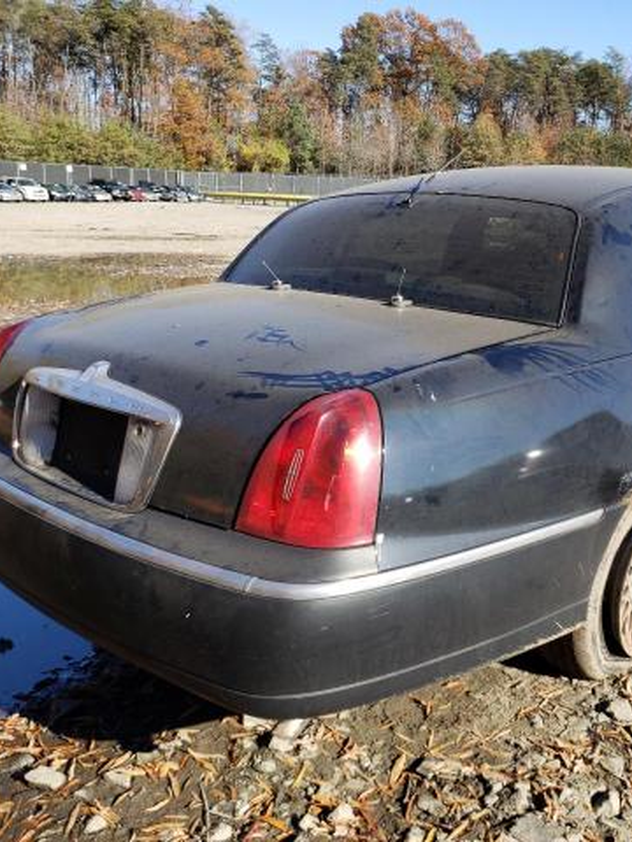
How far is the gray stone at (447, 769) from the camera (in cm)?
251.2
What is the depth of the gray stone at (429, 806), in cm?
236.3
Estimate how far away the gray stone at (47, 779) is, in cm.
244.1
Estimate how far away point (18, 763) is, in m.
2.521
